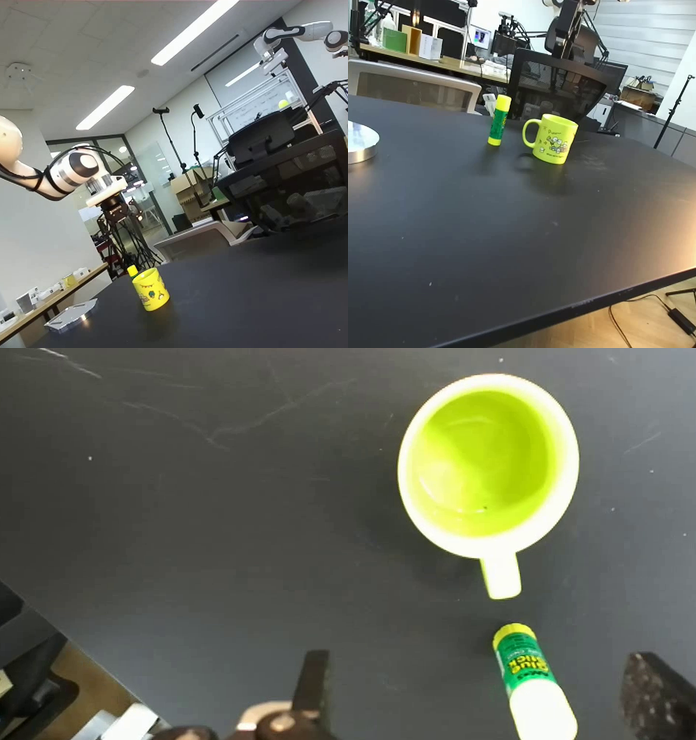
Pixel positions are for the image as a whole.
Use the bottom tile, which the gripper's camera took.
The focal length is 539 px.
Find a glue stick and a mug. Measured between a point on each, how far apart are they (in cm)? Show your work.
Glue stick: pixel (524, 674), depth ≈ 31.6 cm
Mug: pixel (485, 467), depth ≈ 34.4 cm
Offset in the image plane ≈ 13.0 cm
Depth offset = 34.4 - 31.6 = 2.8 cm
Total distance = sqrt(offset in the image plane^2 + depth offset^2) = sqrt(13.0^2 + 2.8^2) = 13.3 cm
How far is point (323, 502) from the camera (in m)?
0.365
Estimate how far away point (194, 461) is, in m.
0.361
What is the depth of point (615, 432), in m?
0.335
